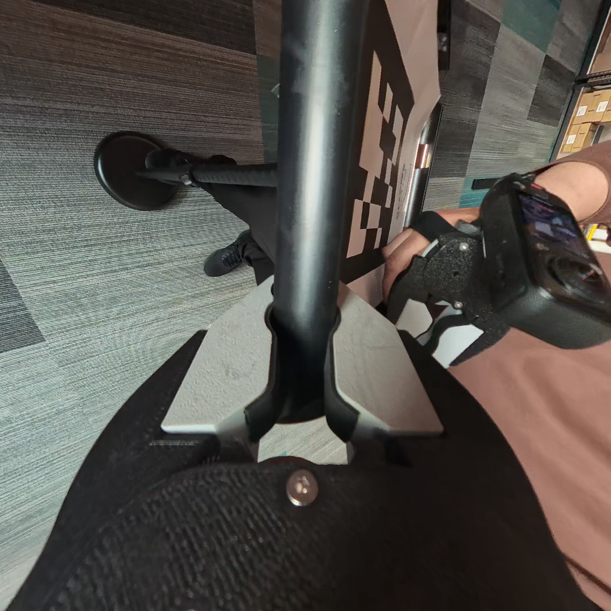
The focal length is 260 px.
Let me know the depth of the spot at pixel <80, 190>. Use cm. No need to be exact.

84 centimeters

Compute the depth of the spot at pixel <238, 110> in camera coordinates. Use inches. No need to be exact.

40 inches

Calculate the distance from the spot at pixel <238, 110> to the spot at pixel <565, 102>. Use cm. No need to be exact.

376 centimeters

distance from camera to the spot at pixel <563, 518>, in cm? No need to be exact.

24 centimeters

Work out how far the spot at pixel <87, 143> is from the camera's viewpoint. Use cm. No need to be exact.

81 centimeters

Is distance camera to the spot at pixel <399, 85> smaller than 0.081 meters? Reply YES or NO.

NO

